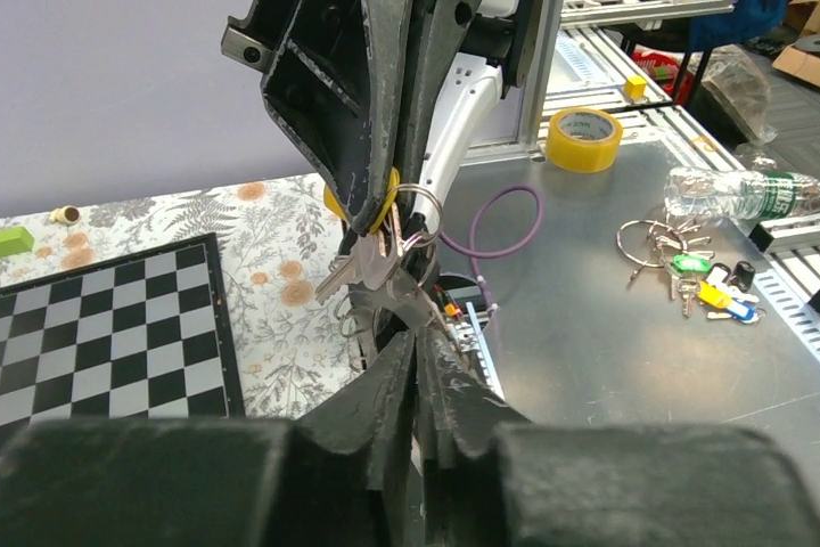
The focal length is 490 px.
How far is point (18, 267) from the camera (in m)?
0.62
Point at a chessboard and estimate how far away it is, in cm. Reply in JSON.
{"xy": [100, 341], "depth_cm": 51.9}
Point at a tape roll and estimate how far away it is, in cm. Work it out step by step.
Pixel: (583, 139)
Edge pixels: (548, 133), (618, 147)
Size in pixels = √((618 - 548)² + (147 - 133)²) = 71 px
Actual size ≈ 10.0 cm
Depth = focal length · actual size / size in pixels = 490 · 10.0 / 71 = 69.0 cm
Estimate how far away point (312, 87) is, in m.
0.17
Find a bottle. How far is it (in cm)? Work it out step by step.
Pixel: (738, 194)
Edge pixels: (755, 218), (757, 171)
Size in pixels = √((757 - 755)² + (218 - 171)²) = 47 px
Actual size ≈ 6.0 cm
Depth = focal length · actual size / size in pixels = 490 · 6.0 / 47 = 62.6 cm
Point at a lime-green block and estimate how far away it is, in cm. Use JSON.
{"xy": [0, 244], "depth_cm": 63.2}
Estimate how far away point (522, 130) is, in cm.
75.4
